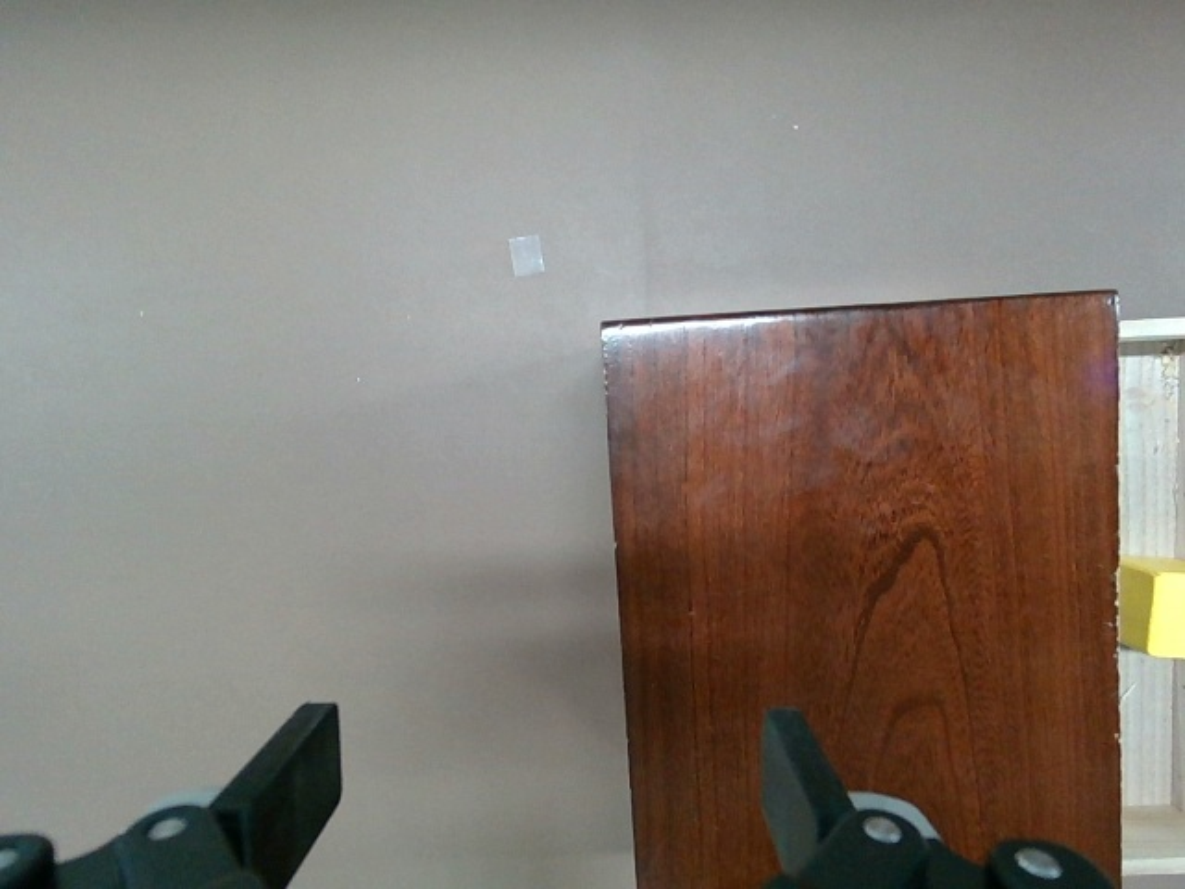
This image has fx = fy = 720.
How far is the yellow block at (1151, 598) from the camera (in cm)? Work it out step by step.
Physical size ≈ 5.5 cm
Edges: (1151, 558), (1151, 654)
Apparent size = 654 - 558 = 96 px
Distance = focal length × physical size / apparent size = 720 × 5.5 / 96 = 41.2 cm
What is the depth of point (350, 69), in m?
0.547
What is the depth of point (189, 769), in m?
0.603
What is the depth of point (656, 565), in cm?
36.2
